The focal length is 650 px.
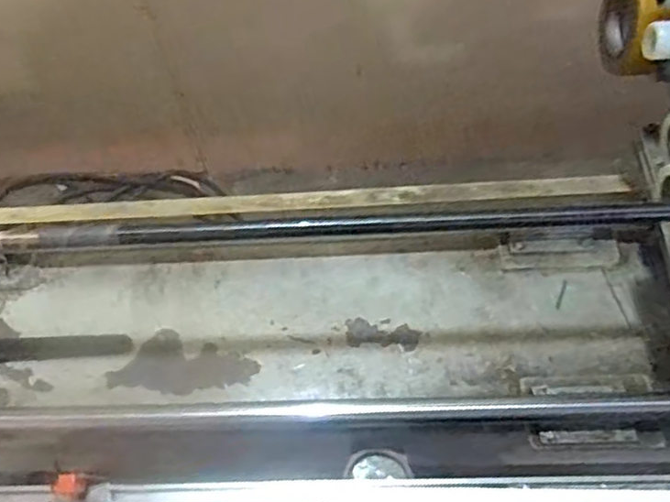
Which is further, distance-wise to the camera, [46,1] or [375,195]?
[46,1]

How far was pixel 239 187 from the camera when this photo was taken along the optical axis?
1746 millimetres

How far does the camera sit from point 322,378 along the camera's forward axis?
772mm

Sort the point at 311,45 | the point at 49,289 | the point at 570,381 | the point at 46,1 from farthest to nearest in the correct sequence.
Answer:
the point at 311,45
the point at 46,1
the point at 49,289
the point at 570,381

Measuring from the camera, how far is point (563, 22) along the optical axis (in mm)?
1312

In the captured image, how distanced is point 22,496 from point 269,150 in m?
1.12

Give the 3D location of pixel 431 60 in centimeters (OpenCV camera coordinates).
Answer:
(21.1, -42.8, 148.1)

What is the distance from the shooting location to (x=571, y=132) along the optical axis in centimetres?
147.9

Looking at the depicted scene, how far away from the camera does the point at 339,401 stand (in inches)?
29.94

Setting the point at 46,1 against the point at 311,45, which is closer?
the point at 46,1

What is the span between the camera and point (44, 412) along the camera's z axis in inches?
29.50

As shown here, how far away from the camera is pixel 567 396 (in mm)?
734

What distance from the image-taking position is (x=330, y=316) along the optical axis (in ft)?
2.64

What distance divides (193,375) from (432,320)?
0.30 m

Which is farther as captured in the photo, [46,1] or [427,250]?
[46,1]

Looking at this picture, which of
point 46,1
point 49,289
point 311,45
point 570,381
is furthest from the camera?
point 311,45

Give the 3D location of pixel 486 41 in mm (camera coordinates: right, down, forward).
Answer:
(316, -444, 1405)

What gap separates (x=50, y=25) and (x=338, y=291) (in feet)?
3.23

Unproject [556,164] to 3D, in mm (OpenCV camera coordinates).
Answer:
(510, -201, 1550)

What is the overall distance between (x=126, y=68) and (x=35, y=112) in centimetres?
25.0

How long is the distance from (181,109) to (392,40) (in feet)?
1.73

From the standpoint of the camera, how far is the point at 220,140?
164.0cm

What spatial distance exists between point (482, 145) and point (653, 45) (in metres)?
0.95
